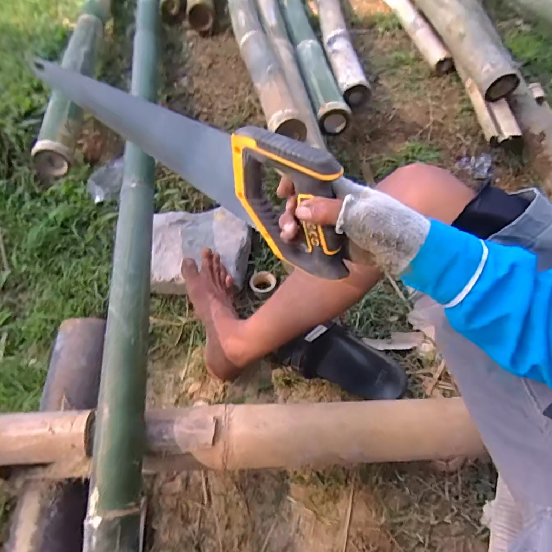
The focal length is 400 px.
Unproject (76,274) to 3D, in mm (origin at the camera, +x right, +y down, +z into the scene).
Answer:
(-444, -3, 882)

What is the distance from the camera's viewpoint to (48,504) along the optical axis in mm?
574

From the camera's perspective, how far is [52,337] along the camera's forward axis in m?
0.797

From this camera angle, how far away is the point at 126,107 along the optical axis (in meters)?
0.503

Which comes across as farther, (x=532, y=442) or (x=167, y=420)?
(x=167, y=420)

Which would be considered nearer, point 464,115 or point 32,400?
point 32,400

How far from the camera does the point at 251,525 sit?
0.624 metres

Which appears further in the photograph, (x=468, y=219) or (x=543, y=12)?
(x=543, y=12)

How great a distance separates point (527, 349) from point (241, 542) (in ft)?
1.670

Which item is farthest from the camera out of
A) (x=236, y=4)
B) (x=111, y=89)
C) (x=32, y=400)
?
(x=236, y=4)

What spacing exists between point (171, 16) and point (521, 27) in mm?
1064

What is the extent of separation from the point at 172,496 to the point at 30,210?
0.745 meters

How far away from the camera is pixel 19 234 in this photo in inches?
37.42

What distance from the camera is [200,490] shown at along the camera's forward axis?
2.156 feet

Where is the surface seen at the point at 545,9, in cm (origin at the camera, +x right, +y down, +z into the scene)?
(68.6, -68.0, 101.2)

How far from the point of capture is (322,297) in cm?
58.1

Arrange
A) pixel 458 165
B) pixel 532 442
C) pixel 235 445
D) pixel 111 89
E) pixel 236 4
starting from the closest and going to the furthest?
pixel 532 442
pixel 111 89
pixel 235 445
pixel 458 165
pixel 236 4

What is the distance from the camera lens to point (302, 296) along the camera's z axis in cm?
58.9

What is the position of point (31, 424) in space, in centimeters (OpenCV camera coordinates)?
(-33.1, 20.1, 53.8)

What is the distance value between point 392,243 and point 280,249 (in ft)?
0.447

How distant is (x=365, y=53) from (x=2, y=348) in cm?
118.0

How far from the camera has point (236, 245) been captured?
0.827m

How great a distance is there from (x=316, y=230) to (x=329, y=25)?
0.982m
